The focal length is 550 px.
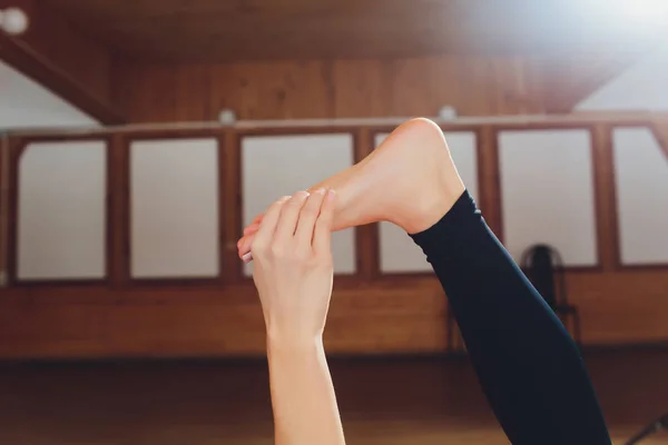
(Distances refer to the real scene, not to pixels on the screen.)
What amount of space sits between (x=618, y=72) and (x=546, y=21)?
548 mm

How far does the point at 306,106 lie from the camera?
4.27m

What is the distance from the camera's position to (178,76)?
4.25 metres

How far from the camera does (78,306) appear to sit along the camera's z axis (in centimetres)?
438

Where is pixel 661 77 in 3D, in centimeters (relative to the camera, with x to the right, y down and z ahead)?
(223, -99, 373)

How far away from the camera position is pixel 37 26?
288 centimetres

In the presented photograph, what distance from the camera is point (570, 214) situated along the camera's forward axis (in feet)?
14.3

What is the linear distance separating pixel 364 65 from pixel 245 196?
1.39m

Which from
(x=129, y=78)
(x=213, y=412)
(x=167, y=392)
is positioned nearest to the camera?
(x=213, y=412)

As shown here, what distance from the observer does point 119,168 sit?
14.4 ft

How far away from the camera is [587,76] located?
3.56 metres

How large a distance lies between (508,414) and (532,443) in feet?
0.15

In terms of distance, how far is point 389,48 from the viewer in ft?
13.0

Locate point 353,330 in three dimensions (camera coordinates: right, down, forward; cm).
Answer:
(15, 85, 430)

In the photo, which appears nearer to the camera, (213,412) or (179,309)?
(213,412)

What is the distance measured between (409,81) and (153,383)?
2.85 m

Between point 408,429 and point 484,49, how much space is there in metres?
2.93

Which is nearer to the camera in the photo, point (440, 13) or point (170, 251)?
point (440, 13)

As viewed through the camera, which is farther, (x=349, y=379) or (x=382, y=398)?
(x=349, y=379)

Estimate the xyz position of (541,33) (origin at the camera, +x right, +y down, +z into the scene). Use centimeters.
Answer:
(139, -127, 367)

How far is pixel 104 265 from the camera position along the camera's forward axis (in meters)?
4.38

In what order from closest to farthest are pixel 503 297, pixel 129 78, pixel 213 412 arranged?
1. pixel 503 297
2. pixel 213 412
3. pixel 129 78

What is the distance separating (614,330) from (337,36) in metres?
3.12
